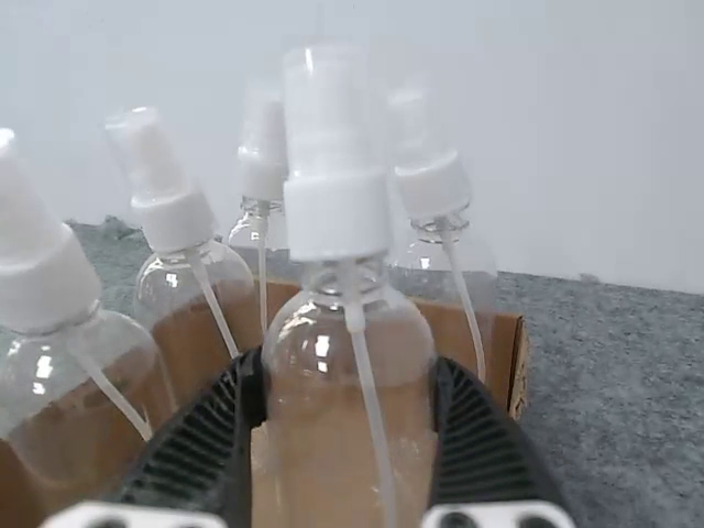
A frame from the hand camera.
Question: Point column 337, row 376 is how far from the camera? Roughly is fine.
Answer: 11 cm.

Question: Estimate how far from the lens point column 443, row 83 is. Roughly is fine.
Answer: 32 cm.

Question: Can you tell how far point column 480, row 473 is from the camera? Roughly is fine.
Answer: 9 cm.

Question: Estimate the distance from the camera to point column 594, row 272. Roughly is fine.
Answer: 34 cm.

